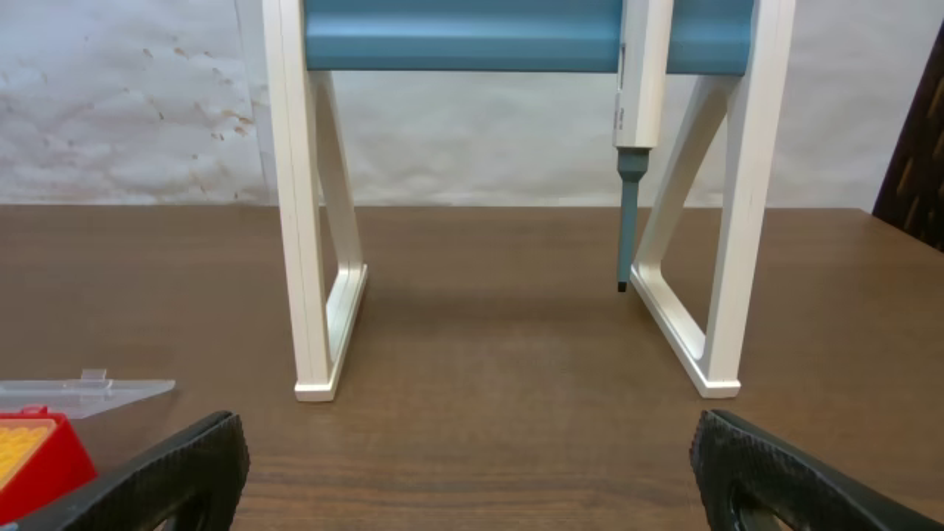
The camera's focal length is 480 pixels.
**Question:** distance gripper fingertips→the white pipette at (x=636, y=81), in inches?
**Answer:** About 9 inches.

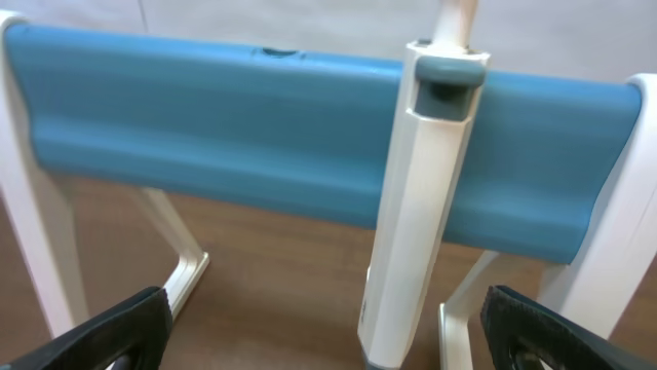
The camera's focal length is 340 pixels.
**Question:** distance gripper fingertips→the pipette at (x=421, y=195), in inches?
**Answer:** About 2 inches.

